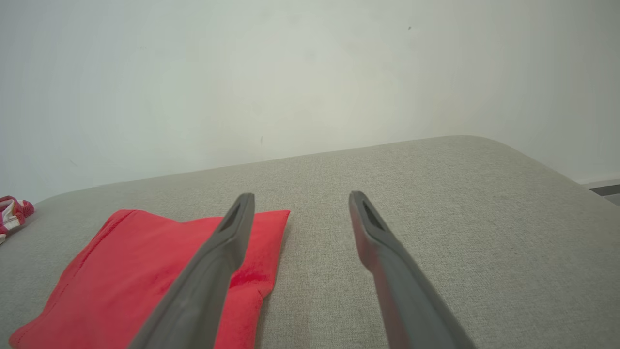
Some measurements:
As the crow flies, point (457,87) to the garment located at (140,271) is 0.68 metres.
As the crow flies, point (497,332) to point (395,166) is 0.25 metres.
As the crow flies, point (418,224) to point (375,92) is 0.41 metres.
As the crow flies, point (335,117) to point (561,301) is 0.52 metres.
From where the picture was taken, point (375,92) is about 0.56 metres away.
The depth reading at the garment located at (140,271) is 0.21 metres.
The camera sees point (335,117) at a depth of 0.59 metres.
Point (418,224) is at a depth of 0.25 metres.
